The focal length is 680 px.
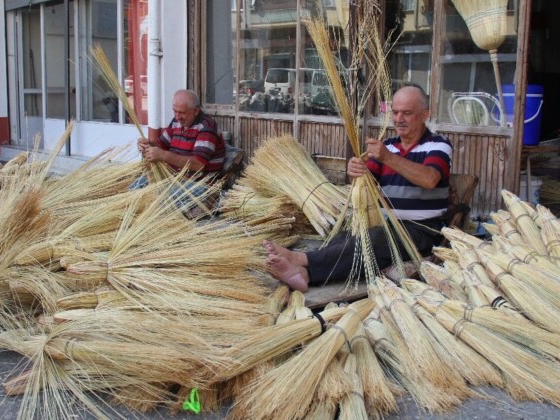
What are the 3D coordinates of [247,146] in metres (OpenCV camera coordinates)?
(-0.27, -0.53, 5.65)

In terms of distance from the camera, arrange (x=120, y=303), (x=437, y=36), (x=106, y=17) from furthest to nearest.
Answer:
1. (x=106, y=17)
2. (x=437, y=36)
3. (x=120, y=303)

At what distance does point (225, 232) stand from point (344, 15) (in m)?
2.19

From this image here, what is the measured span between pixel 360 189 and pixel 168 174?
170 cm

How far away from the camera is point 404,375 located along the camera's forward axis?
244 centimetres

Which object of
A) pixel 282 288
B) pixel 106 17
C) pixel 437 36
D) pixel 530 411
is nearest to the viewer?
pixel 530 411

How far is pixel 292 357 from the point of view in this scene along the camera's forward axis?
2368 mm

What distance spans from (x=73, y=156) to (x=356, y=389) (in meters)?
6.09

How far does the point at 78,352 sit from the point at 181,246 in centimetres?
79

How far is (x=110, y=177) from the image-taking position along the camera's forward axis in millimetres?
4549

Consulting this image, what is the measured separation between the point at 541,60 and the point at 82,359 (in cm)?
756

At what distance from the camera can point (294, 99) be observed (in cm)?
524

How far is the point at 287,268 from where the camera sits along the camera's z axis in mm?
3235

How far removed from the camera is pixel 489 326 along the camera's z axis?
8.15 feet

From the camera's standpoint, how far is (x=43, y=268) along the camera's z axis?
3130 millimetres

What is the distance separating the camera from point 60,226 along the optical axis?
11.9 ft

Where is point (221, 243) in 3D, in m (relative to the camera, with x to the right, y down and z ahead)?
(-0.26, 0.15, 3.03)

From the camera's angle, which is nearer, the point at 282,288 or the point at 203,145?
the point at 282,288

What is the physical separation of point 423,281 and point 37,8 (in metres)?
7.23

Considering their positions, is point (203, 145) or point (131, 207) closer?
point (131, 207)

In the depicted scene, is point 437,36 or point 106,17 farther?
point 106,17

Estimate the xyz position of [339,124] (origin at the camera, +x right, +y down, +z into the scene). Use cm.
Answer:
(43, -62, 491)

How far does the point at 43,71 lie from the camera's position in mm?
8722
